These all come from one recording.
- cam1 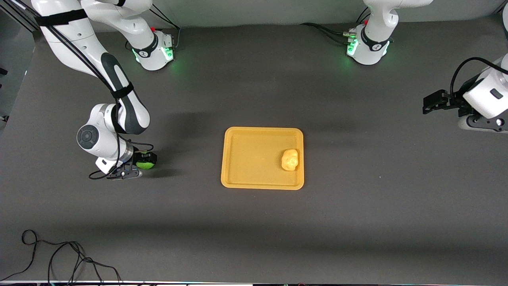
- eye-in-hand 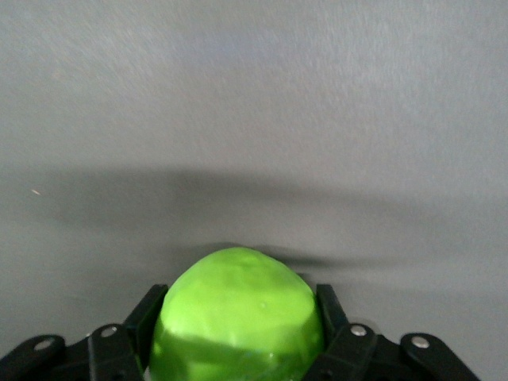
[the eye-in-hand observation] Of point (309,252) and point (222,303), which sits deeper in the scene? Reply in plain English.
Probably point (309,252).
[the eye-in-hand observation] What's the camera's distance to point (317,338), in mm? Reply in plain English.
117 mm from the camera.
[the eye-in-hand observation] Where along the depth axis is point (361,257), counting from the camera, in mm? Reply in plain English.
Maybe 165 mm.
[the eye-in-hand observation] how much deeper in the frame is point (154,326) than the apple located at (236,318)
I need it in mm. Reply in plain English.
Close to 27 mm.
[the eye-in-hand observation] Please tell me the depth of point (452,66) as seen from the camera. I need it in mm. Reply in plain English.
The camera is 146 mm from point (452,66).
